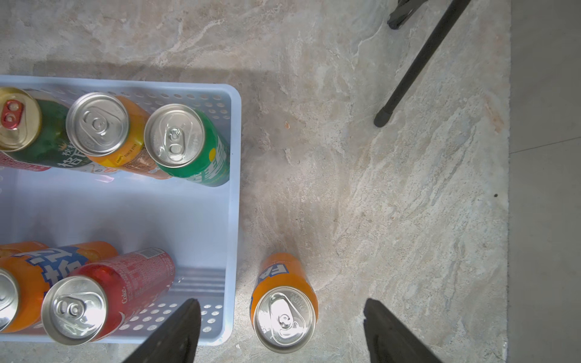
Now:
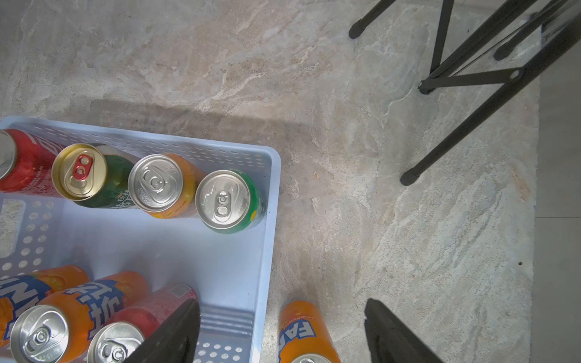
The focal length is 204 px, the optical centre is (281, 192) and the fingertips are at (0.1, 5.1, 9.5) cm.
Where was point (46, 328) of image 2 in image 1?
out of view
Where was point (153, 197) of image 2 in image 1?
[97, 140]
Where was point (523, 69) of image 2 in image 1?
out of view
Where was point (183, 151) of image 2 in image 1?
[134, 100]
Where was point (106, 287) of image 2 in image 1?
[66, 252]
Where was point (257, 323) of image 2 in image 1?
[228, 277]
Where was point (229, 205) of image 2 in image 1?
[182, 142]
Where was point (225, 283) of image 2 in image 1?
[199, 244]
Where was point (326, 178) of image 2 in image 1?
[298, 127]
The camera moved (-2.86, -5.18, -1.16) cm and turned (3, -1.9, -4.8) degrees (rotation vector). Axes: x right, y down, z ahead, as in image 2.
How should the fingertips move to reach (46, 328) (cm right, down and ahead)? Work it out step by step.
Match in image 1: out of view, so can't triangulate
Estimated depth ≈ 19.2 cm
Right of the camera ≈ -22.3 cm
Down from the camera ≈ 12.0 cm
Offset = (right, down, depth) - fingertips = (-22.3, 12.0, 19.2) - (0.1, 5.1, 9.5) = (-22.4, 6.9, 9.7) cm
Between the fingers? no
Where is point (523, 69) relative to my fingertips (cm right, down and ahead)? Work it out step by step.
Match in image 1: out of view, so can't triangulate
Estimated depth ≈ 17.2 cm
Right of the camera ≈ 20.4 cm
Down from the camera ≈ -9.7 cm
Offset = (right, down, depth) - fingertips = (20.4, -9.7, 17.2) - (0.1, 5.1, 9.5) = (20.3, -14.8, 7.7) cm
Between the fingers? no
